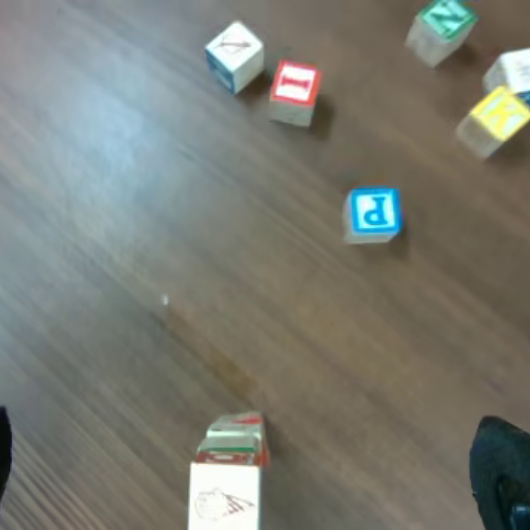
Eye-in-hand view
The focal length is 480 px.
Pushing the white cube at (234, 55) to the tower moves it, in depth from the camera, closer
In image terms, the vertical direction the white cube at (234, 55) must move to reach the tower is down.
